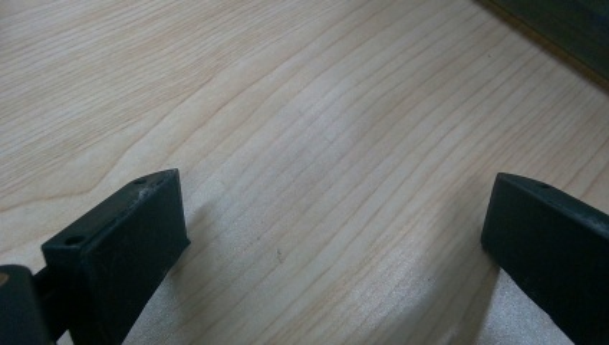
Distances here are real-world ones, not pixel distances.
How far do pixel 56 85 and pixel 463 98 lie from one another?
6.25 inches

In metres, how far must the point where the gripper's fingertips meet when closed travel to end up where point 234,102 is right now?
0.050

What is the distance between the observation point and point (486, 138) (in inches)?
4.41

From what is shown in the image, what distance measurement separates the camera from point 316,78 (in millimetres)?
123

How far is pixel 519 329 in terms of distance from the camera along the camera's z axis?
0.283ft

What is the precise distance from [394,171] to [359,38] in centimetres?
6.3

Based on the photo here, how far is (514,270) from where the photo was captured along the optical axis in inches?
3.00

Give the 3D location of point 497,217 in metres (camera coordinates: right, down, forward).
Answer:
(0.050, 0.012, 0.081)

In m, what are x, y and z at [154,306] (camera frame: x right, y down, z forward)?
(-0.043, 0.038, 0.088)

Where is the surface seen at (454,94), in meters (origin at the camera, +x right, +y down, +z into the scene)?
(0.058, -0.031, 0.120)

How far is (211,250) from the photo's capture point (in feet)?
0.312

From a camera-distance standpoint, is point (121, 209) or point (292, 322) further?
point (292, 322)

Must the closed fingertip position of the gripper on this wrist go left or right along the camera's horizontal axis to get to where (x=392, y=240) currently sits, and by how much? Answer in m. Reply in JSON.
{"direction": "right", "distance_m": 0.018}

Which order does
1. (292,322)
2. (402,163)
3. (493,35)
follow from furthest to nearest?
1. (493,35)
2. (402,163)
3. (292,322)

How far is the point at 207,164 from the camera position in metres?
0.107

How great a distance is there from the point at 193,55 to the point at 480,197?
121 millimetres

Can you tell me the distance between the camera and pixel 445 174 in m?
0.106

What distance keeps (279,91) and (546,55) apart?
0.369ft

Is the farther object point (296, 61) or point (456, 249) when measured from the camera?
point (296, 61)

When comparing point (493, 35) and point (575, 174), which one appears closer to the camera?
point (575, 174)

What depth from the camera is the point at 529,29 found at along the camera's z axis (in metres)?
0.135

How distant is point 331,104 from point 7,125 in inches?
4.70

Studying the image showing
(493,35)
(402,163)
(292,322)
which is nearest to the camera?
(292,322)

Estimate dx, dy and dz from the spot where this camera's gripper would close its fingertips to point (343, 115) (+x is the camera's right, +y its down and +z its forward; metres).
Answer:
(0.005, -0.029, 0.002)

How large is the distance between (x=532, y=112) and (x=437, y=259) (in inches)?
2.79

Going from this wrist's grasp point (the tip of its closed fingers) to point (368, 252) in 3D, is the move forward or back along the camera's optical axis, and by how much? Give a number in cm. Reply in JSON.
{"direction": "back", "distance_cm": 1.8}

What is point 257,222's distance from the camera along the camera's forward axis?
0.099 m
